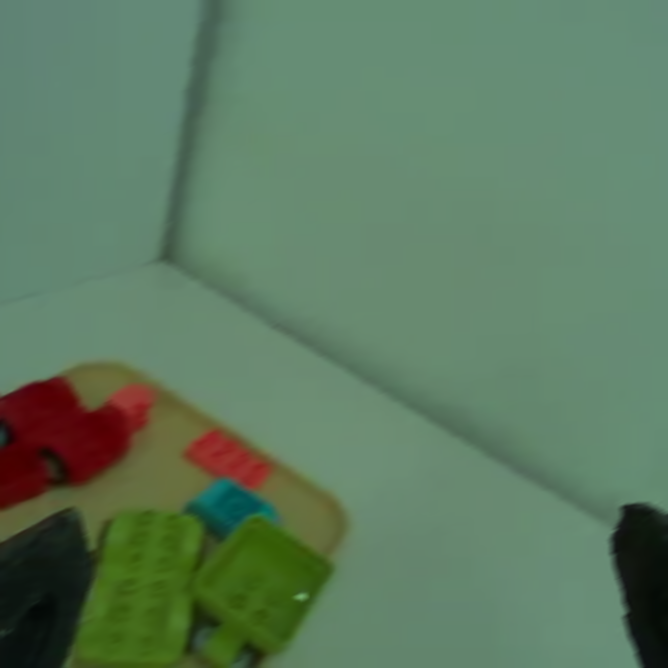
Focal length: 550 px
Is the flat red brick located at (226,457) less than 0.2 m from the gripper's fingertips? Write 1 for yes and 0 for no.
0
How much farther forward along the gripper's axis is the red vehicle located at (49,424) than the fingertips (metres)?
0.242 m from the fingertips.
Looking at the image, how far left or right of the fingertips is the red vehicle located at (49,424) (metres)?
0.212 m left to line up with the red vehicle located at (49,424).
